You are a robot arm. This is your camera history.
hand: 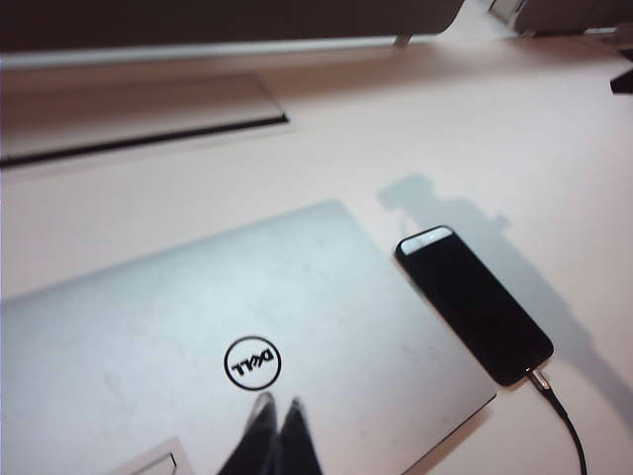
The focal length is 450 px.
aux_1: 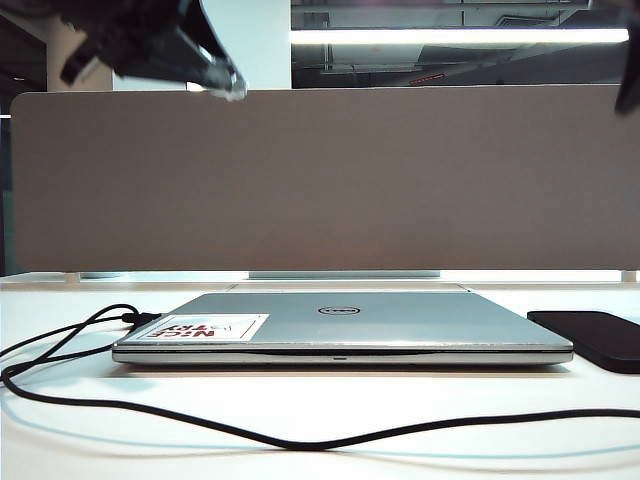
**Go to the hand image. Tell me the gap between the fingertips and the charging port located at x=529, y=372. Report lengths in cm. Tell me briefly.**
About 36.6 centimetres straight-line.

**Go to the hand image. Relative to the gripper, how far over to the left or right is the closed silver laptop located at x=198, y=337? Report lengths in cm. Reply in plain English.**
For the closed silver laptop located at x=198, y=337: 8.2 centimetres to the left.

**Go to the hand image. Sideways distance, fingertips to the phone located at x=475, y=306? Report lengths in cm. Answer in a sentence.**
My estimate is 14.6 centimetres to the right.

